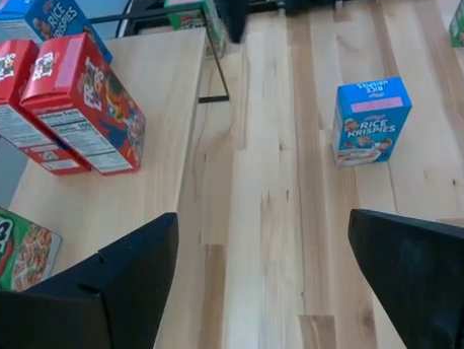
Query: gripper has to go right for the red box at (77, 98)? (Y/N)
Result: N
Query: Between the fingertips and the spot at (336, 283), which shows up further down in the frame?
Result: The spot at (336, 283) is further down in the frame.
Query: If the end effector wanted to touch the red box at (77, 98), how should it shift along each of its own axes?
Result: It's 13.1 cm to the left, 2.0 cm up and 16.1 cm forward in the gripper's frame.
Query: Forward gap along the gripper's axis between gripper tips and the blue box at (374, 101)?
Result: Something like 27.0 cm.
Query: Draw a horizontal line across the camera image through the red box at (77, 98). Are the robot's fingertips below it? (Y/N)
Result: Y.
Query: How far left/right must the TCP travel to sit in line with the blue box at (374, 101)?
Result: I'd say 14.7 cm to the right.
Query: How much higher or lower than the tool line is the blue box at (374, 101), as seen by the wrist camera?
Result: Target offset 0.2 cm up.
